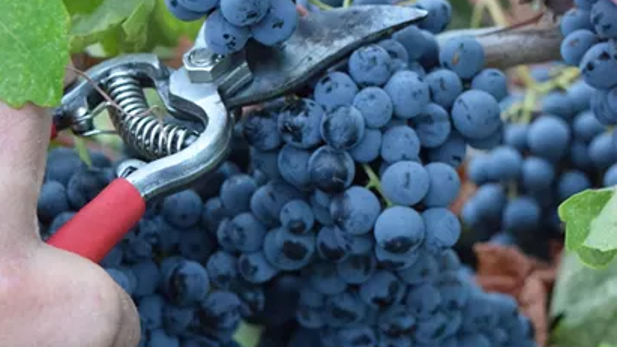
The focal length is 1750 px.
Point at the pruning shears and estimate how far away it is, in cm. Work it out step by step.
Position in the image: (201, 107)
Opposite edges: (48, 242), (415, 8)
Size in pixels = √((415 - 48)² + (242 - 8)²) = 435 px
Real size ≈ 12.3 cm
Distance from the camera = focal length × real size / size in pixels = 1750 × 12.3 / 435 = 49.5 cm
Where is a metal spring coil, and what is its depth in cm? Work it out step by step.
Position in the image: (143, 122)
Opposite edges: (105, 80), (173, 153)
Size in pixels = √((173 - 105)² + (153 - 80)²) = 100 px
Real size ≈ 2.8 cm
Distance from the camera = focal length × real size / size in pixels = 1750 × 2.8 / 100 = 49.0 cm
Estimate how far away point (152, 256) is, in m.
0.537
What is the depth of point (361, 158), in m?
0.501
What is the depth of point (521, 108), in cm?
65.0
